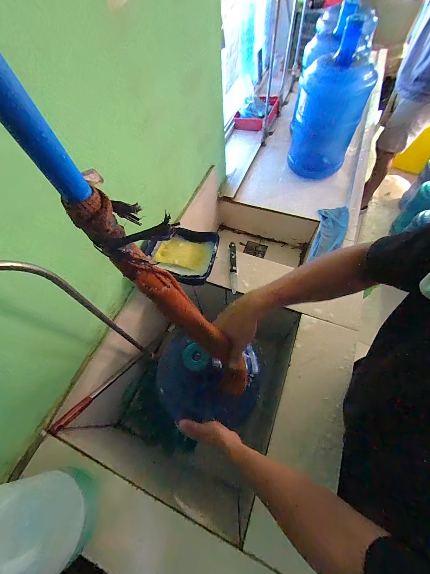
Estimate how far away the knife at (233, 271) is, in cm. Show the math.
Opposite edges: (232, 242), (234, 294)
Real span across the view ≈ 15.4 cm
Apparent span = √((234 − 232)² + (294 − 242)²) = 52 px
Focal length ≈ 230 px
Distance from the camera = focal length × real span / apparent span = 230 × 15.4 / 52 = 68.1 cm
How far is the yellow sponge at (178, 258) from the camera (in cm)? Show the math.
Opposite edges: (155, 250), (209, 262)
Real span across the view ≈ 15.7 cm
Apparent span = √((209 − 155)² + (262 − 250)²) = 55 px
Distance from the camera = focal length × real span / apparent span = 230 × 15.7 / 55 = 65.7 cm
